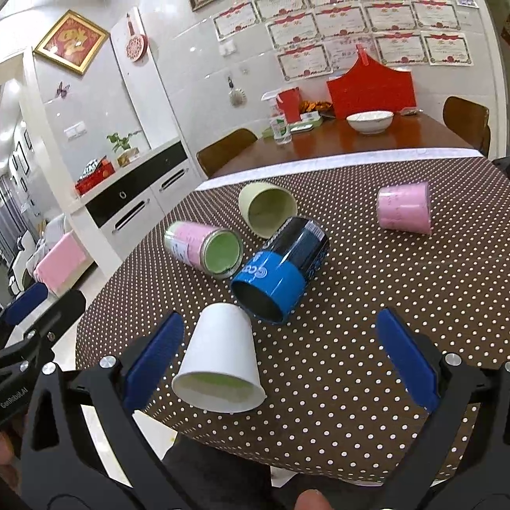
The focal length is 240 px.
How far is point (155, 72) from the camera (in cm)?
123.0
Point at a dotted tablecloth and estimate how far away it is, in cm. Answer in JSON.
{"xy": [416, 314], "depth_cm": 20.3}
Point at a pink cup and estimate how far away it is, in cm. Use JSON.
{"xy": [405, 210], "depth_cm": 26.6}
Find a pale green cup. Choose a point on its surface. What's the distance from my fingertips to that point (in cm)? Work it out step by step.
Where the fingertips would meet: pixel (282, 309), depth ≈ 12.9 cm
Pale green cup: pixel (267, 208), depth ≈ 38.2 cm
Forward = object depth − fingertip depth = 38.2 − 12.9 = 25.3 cm
Right of the fingertips ≈ -2.2 cm
Down from the fingertips ≈ -9.1 cm
Distance = √(forward² + right² + down²) = √(25.3² + (-2.2)² + (-9.1)²) = 27.0 cm
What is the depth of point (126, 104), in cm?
137.5
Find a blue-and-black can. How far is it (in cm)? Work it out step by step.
Pixel: (283, 266)
Opposite edges: (257, 252), (307, 283)
Apparent size = √((307 − 257)² + (283 − 252)²) = 59 px
True size ≈ 6.1 cm
Distance = focal length × true size / apparent size = 240 × 6.1 / 59 = 24.8 cm
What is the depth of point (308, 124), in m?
1.03
